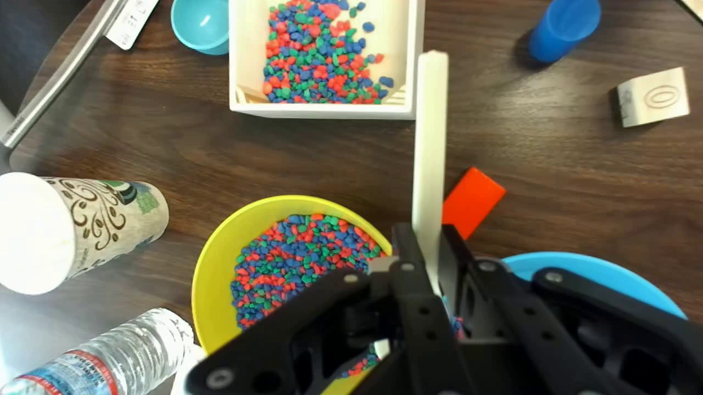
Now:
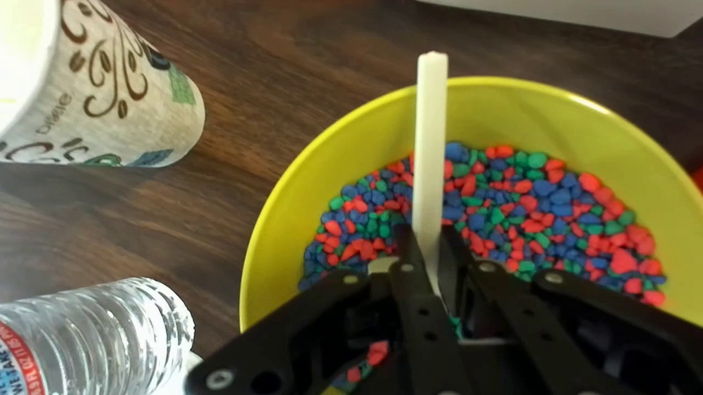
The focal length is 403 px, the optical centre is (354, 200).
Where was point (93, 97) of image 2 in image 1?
[98, 242]
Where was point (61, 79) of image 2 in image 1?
[82, 244]
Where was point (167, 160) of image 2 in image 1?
[153, 239]
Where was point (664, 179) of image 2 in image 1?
[373, 234]
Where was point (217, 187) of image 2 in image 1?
[185, 248]
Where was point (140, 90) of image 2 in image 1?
[121, 223]
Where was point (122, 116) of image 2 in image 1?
[116, 240]
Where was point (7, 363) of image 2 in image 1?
[94, 370]
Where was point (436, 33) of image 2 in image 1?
[286, 136]
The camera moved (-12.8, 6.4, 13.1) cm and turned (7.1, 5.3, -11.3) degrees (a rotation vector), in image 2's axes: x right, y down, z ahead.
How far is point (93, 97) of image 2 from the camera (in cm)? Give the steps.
In image 1: (98, 242)
Lens distortion: small
Without the rotation = (98, 242) rotated by (-7.1, -5.3, 11.3) degrees = (30, 238)
Parallax in y = 238 - 97 = 141 px
Pixels from centre = 238 - 200 = 38 px
Depth = (focal length * move down - pixels from centre * move ahead) / parallax = (403 * 6.4 - 38 * 13.1) / 141 = (2579.2 - 497.8) / 141 = 2081.4 / 141 = 14.8 cm
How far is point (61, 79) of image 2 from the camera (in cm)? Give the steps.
In image 1: (82, 244)
Lens distortion: small
Without the rotation = (82, 244) rotated by (-7.1, -5.3, 11.3) degrees = (11, 237)
Parallax in y = 237 - 79 = 158 px
Pixels from centre = 237 - 200 = 37 px
Depth = (focal length * move down - pixels from centre * move ahead) / parallax = (403 * 6.4 - 37 * 13.1) / 158 = (2579.2 - 484.7) / 158 = 2094.5 / 158 = 13.3 cm
